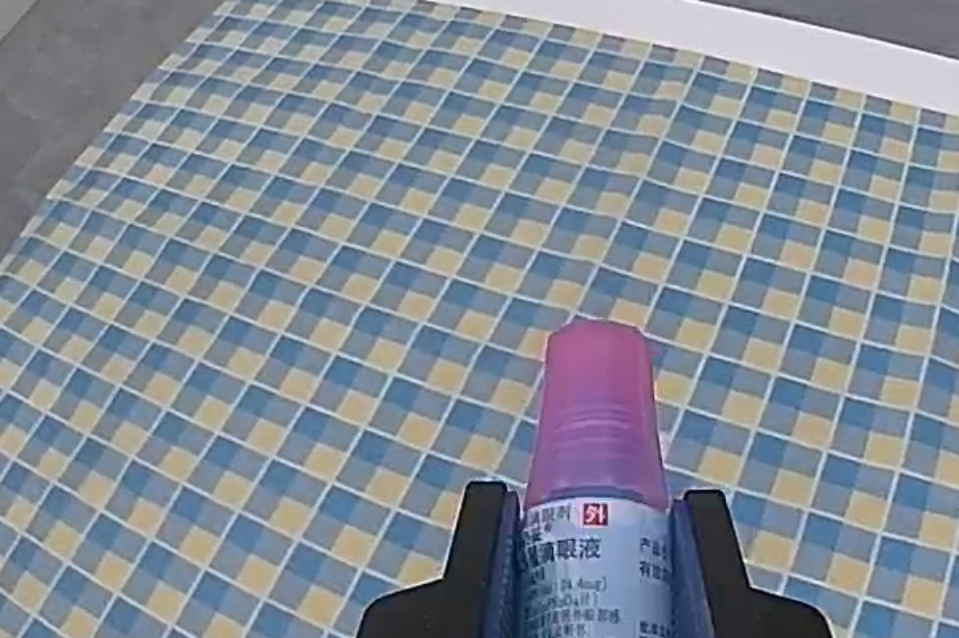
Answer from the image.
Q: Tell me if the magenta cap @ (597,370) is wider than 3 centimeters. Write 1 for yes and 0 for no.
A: 0
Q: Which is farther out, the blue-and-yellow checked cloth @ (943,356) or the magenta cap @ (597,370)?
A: The blue-and-yellow checked cloth.
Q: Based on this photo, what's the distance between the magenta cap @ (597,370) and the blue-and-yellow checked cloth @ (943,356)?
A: Roughly 0.289 meters.
